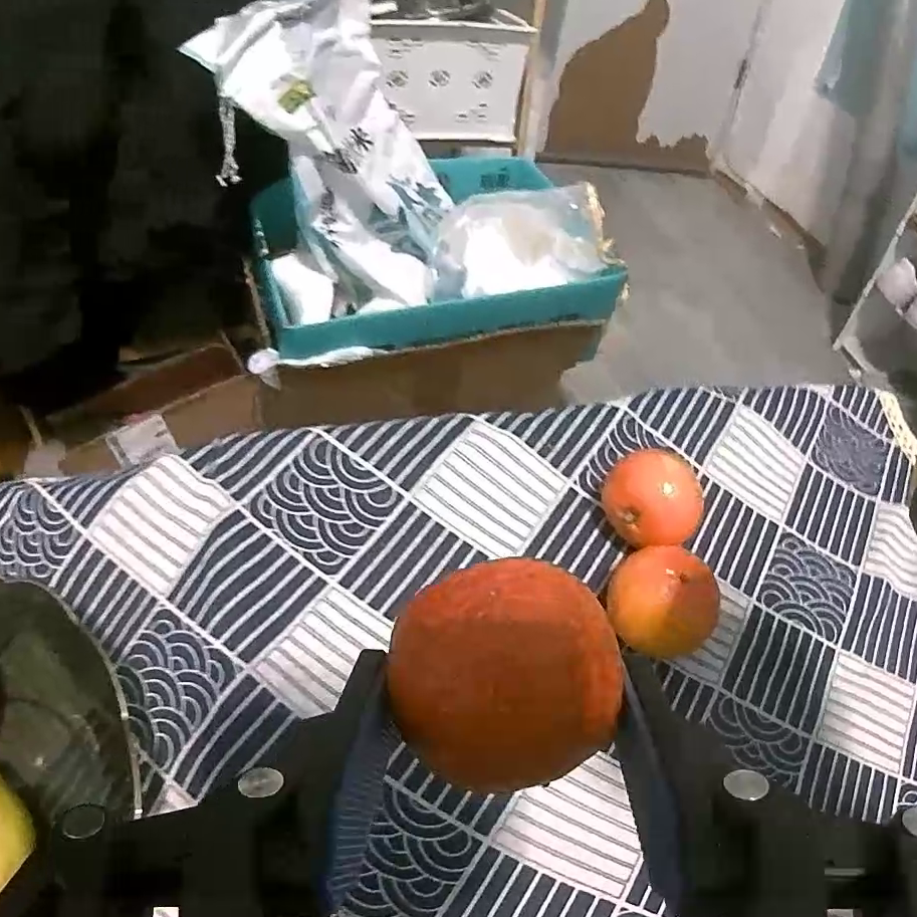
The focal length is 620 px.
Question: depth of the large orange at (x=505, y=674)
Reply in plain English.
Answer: 9.5cm, roughly.

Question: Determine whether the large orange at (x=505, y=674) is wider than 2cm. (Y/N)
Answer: Y.

